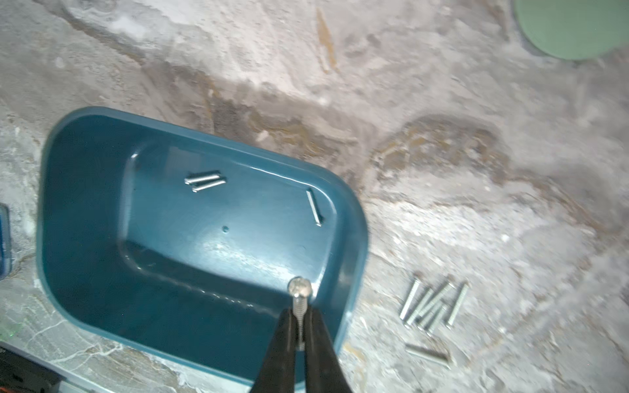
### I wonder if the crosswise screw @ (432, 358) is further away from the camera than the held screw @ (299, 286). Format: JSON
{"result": true}

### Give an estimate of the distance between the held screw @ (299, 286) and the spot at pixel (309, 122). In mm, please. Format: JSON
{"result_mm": 147}

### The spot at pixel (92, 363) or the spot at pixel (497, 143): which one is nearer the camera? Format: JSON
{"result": "spot at pixel (497, 143)"}

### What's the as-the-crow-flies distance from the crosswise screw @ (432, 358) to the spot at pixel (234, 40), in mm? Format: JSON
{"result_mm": 344}

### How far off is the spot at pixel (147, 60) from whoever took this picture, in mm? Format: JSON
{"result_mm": 211}

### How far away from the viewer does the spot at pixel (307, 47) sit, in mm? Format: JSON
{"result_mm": 197}

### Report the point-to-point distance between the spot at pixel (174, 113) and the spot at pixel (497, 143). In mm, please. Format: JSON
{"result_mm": 299}

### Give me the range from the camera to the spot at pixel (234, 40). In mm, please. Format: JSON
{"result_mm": 202}

